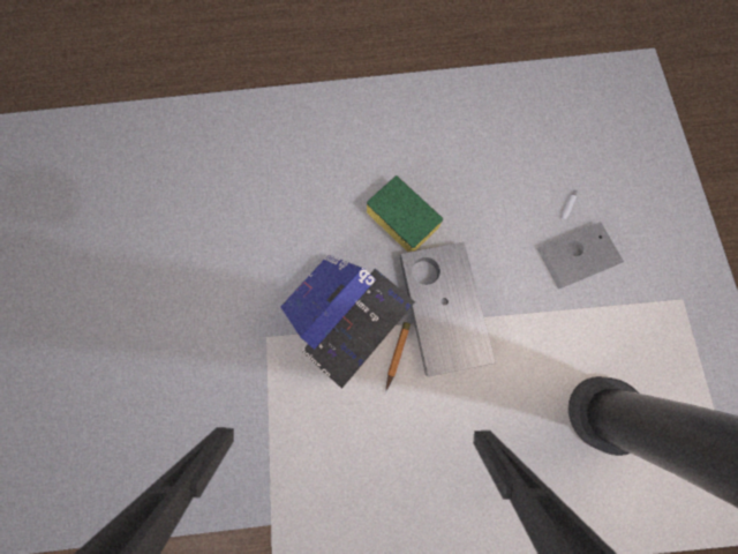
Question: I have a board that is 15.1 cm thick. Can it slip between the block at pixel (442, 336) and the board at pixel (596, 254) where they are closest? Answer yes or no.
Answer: no

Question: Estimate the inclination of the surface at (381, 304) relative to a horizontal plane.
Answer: 0 degrees

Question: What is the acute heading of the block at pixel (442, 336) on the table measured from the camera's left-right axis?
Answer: 79 degrees

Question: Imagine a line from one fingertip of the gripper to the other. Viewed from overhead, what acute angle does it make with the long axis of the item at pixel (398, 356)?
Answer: 73 degrees

